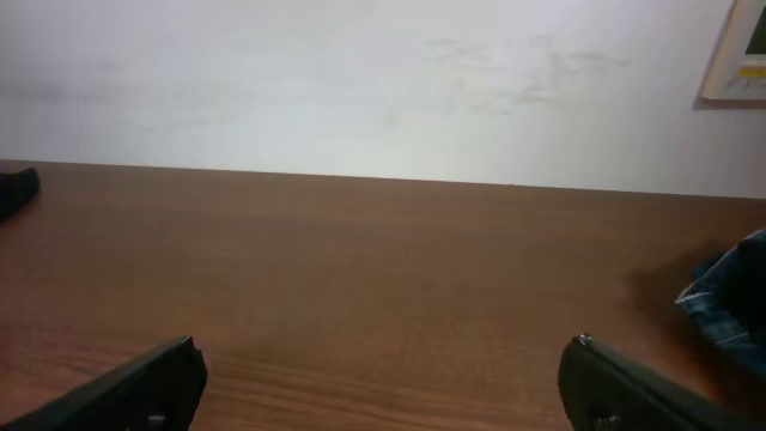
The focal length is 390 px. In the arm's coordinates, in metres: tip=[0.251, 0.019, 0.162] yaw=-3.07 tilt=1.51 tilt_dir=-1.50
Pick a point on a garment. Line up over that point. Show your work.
Garment: pixel (722, 299)
Spot straight below the gripper: below the picture
Gap right in the picture ≈ 0.271 m
Gap up in the picture ≈ 0.171 m
Picture right, in the arm's axes = (cos(yaw), sin(yaw)) = (cos(-3.07), sin(-3.07)) = (-0.997, -0.072)
Picture up, in the arm's axes = (-sin(yaw), cos(yaw)) = (0.072, -0.997)
Move = gap right × picture right + gap up × picture up = 0.271 × (-0.997, -0.072) + 0.171 × (0.072, -0.997) = (-0.258, -0.190) m
Goal = tip + move = (0.251, 0.019) + (-0.258, -0.190) = (-0.007, -0.171) m
Distance to move = √((-0.258)² + (-0.190)²) = 0.320 m
Lined up already (within 0.02 m)? 0.320 ≥ 0.02, so no
